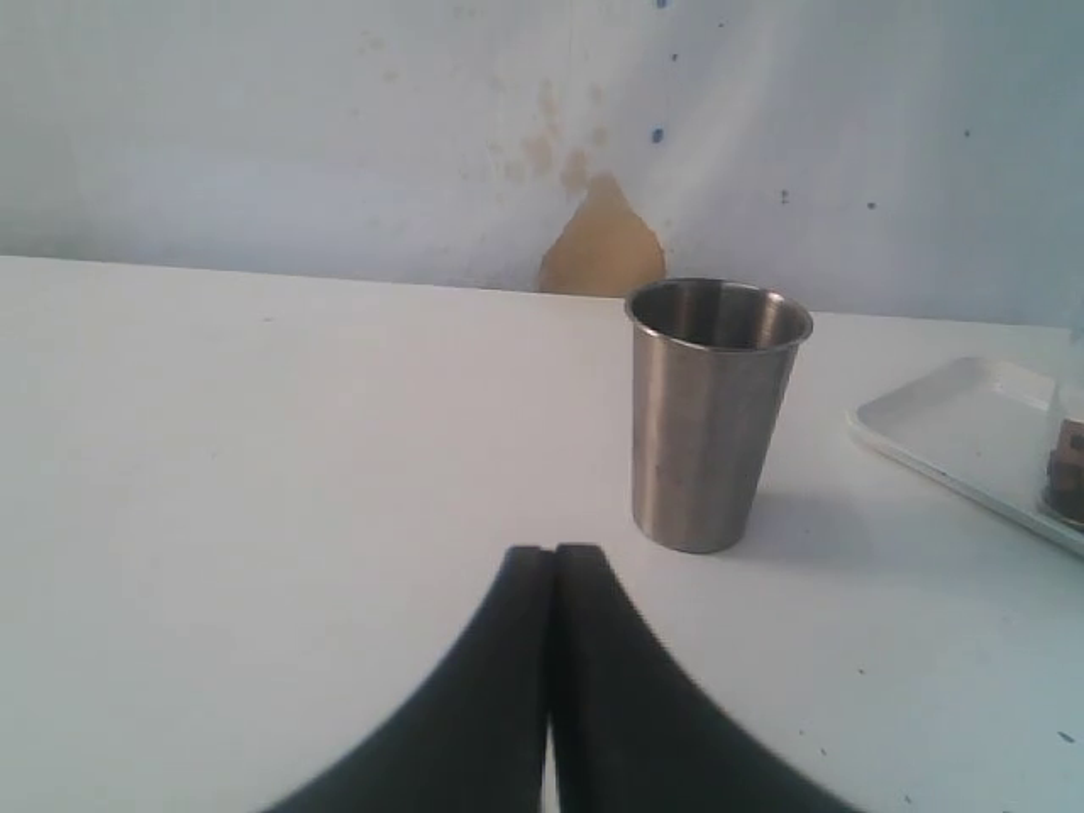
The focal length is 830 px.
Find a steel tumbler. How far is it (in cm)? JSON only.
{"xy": [712, 415], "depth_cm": 36.9}
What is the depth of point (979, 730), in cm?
32.7
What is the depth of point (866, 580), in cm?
40.3
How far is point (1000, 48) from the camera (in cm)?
63.7
